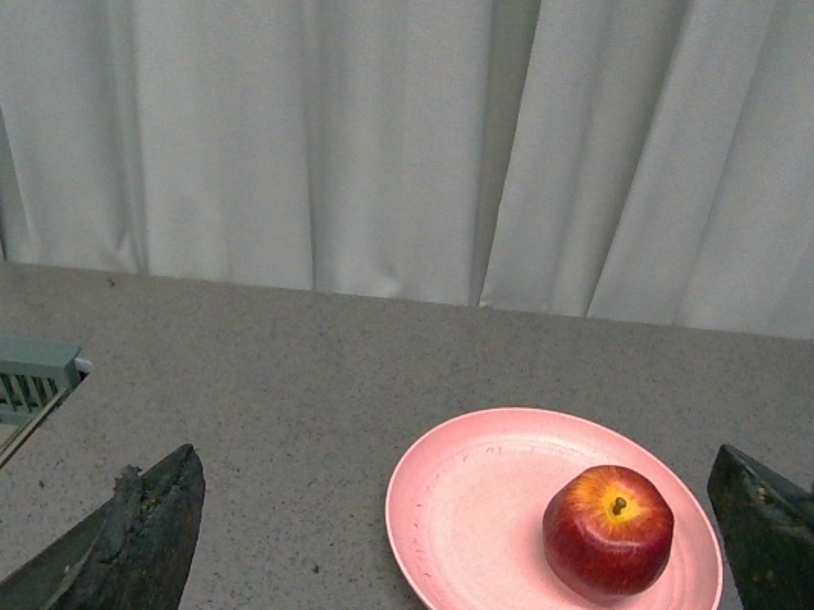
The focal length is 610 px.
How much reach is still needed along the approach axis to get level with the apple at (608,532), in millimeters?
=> 180
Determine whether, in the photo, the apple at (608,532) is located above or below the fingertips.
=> below
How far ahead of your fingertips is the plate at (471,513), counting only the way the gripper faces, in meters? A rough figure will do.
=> 0.26
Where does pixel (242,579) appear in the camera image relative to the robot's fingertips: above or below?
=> below
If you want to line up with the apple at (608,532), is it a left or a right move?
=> right
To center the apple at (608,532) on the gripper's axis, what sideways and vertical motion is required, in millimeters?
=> 118 to the right and 206 down
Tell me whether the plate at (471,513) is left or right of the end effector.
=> right
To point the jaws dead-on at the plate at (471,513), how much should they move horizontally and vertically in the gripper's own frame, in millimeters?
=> 48 to the right and 263 down
